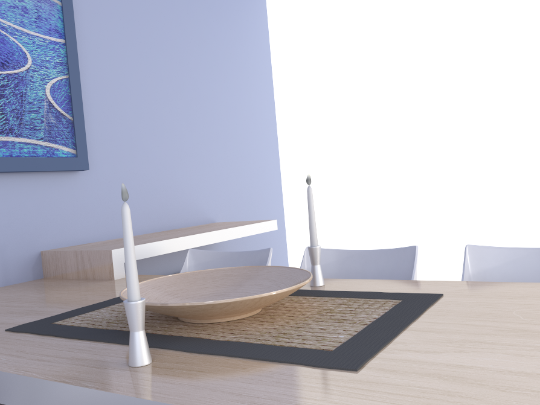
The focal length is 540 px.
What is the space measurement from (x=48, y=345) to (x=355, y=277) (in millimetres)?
1154

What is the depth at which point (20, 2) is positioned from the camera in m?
2.29

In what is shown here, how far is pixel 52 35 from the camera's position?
7.93 ft

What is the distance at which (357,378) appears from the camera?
2.79 ft

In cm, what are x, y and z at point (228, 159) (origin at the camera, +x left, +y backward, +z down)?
(28, -363, -29)

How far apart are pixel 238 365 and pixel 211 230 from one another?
72.6 inches

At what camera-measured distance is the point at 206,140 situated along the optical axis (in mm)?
3439

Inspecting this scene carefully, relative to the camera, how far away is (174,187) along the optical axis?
3.16 meters

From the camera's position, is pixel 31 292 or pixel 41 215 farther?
pixel 41 215

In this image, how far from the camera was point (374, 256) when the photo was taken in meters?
1.98

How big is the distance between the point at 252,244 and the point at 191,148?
89cm

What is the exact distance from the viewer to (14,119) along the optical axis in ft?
7.31

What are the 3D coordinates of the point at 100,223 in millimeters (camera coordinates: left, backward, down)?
(850, -2669, 103)

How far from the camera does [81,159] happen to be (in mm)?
2505

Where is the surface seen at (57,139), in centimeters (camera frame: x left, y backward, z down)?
(96, -240, -28)

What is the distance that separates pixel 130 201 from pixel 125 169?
17 cm

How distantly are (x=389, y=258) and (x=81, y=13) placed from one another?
191 centimetres

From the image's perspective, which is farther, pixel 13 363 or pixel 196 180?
pixel 196 180

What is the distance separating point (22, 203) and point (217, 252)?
877 mm

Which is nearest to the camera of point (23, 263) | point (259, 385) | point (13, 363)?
point (259, 385)

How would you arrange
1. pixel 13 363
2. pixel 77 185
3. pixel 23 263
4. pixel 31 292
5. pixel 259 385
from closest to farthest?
pixel 259 385
pixel 13 363
pixel 31 292
pixel 23 263
pixel 77 185

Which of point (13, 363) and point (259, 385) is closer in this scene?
point (259, 385)

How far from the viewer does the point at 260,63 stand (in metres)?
4.06
